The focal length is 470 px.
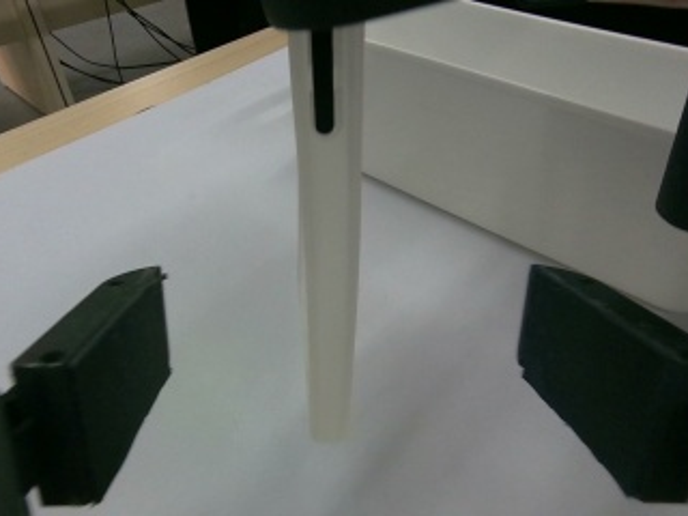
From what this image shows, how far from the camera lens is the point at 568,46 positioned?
29.5cm

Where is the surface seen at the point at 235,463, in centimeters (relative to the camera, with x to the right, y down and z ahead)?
(-4.5, 8.5, 19.0)

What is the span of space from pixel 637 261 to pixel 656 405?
0.666 ft

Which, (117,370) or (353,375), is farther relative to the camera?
(353,375)

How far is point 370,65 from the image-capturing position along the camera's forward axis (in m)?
0.270

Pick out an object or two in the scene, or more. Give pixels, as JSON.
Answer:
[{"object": "phone case", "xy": [330, 267]}]

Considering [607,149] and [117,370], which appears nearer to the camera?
[117,370]

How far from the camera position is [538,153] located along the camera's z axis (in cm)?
24.2

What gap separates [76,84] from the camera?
5.966 ft

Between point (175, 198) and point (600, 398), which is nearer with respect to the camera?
point (600, 398)

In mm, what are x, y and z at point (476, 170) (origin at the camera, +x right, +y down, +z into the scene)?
(74, -49, 270)

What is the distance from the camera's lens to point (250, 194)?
0.315 metres

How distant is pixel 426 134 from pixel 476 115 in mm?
34

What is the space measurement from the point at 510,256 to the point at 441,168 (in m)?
0.067

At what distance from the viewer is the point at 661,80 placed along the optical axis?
0.913 feet

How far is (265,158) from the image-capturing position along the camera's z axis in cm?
34.6

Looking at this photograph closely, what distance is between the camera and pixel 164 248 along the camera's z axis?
0.899 ft

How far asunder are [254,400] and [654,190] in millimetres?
204
